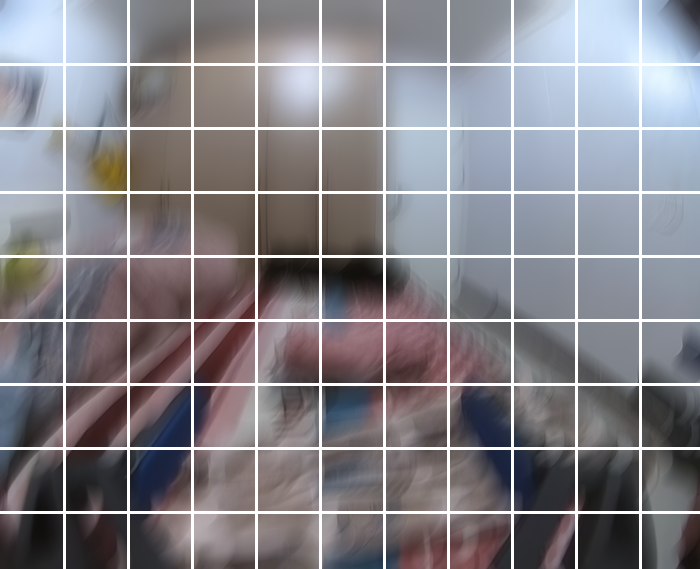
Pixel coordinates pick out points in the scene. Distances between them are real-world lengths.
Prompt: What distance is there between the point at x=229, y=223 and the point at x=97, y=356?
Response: roughly 5.8 feet

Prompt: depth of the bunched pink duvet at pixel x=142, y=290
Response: roughly 2.2 feet

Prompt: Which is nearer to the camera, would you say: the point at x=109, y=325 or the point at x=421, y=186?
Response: the point at x=109, y=325

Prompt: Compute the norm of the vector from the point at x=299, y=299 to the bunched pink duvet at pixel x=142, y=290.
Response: roughly 2.0 feet

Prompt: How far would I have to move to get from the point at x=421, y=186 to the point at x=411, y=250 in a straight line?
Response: roughly 2.2 feet

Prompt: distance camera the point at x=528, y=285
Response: roughly 6.5 feet

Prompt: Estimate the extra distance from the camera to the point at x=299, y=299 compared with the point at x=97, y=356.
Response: roughly 2.1 feet

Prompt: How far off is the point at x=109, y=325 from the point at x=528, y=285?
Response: roughly 7.9 feet

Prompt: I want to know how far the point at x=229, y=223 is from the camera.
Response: roughly 6.9 feet

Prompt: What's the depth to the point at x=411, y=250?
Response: roughly 9.7 feet

